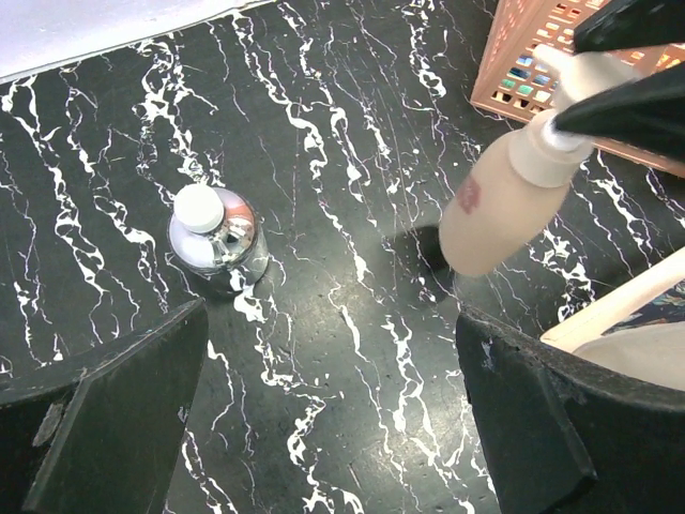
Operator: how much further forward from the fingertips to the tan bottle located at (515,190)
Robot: Approx. 13.8 centimetres.
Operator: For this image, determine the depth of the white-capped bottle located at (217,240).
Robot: Approx. 31.8 centimetres.
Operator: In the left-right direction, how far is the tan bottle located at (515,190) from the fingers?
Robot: Right 12.3 centimetres.
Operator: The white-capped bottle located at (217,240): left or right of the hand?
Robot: Left.
